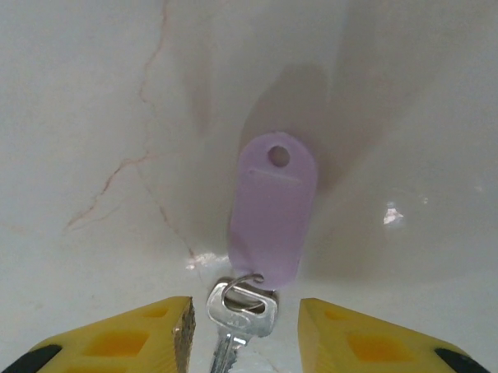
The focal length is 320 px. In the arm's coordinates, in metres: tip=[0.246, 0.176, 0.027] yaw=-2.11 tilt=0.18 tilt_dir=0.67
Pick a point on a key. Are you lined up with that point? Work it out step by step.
Key: at (240, 324)
Spot straight below the gripper: (253, 283)
Error right in the picture ≈ -0.005 m
Error up in the picture ≈ -0.019 m
Picture right, in the arm's axes = (cos(yaw), sin(yaw)) = (cos(-2.11), sin(-2.11)) = (-0.513, -0.858)
Picture up, in the arm's axes = (-sin(yaw), cos(yaw)) = (0.858, -0.513)
Move = error right · picture right + error up · picture up = -0.005 · (-0.513, -0.858) + (-0.019) · (0.858, -0.513) = (-0.014, 0.014) m
New position = tip + move = (0.246, 0.176) + (-0.014, 0.014) = (0.232, 0.190) m
Distance to move = √((-0.014)² + 0.014²) = 0.01980 m
Lined up (within 0.02 m)? 0.01980 < 0.02, so yes
